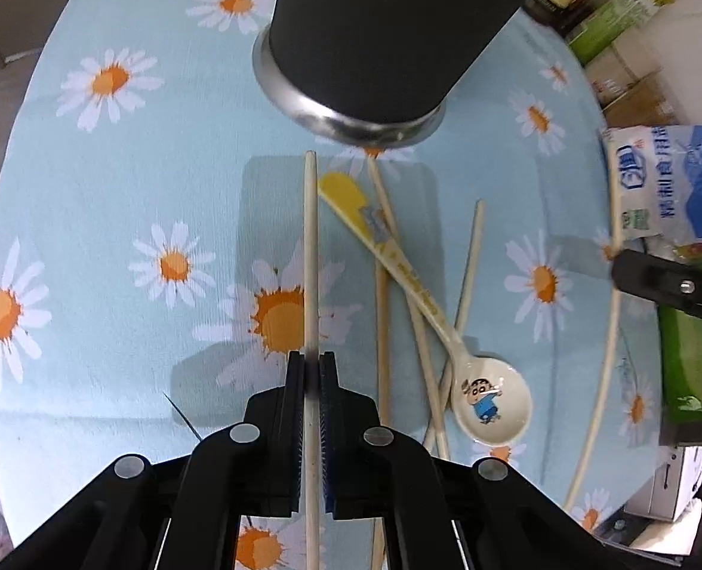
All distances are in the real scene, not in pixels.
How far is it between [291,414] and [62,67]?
8.79 inches

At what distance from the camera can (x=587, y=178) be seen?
0.246 meters

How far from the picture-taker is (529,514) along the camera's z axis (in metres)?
0.057

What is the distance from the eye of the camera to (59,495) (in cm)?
10.4

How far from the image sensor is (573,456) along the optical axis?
7.52 inches

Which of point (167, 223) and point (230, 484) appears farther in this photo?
point (167, 223)

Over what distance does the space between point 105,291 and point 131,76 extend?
119 millimetres

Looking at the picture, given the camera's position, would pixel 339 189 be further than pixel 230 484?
Yes

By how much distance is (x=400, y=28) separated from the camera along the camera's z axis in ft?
0.374

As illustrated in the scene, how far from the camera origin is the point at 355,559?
14.0 centimetres

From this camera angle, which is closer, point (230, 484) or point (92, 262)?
point (230, 484)

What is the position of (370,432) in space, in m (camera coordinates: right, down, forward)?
(0.005, 0.035, 0.083)

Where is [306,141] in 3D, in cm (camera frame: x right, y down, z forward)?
(-2.1, -7.1, 17.3)

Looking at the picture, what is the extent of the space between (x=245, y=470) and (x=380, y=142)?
0.539 feet

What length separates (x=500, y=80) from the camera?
0.236 metres

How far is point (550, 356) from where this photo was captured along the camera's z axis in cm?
19.6

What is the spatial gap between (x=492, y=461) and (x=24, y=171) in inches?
8.71

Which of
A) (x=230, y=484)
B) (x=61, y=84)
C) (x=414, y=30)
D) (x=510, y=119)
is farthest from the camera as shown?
(x=510, y=119)

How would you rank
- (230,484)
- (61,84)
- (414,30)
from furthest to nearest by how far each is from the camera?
(61,84) → (414,30) → (230,484)

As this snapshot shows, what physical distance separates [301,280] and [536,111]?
231 mm

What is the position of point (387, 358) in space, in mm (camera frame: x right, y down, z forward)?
(17, 33, 162)

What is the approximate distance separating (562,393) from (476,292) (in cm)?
9.1

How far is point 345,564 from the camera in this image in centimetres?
13.8
